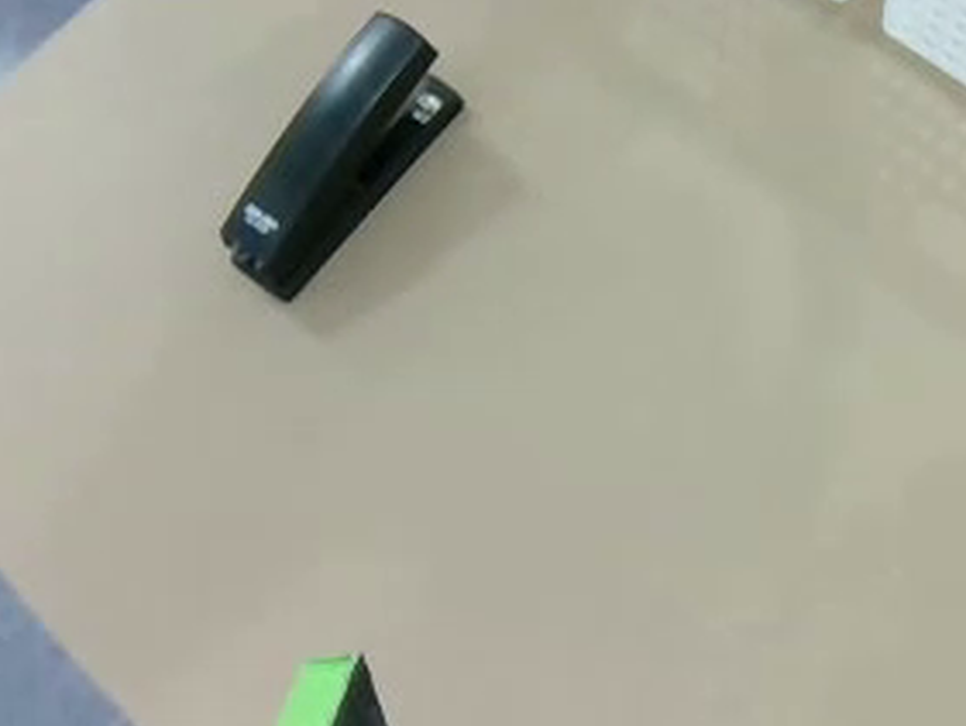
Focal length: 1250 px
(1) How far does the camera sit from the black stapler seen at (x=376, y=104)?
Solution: That's 19.1 in.
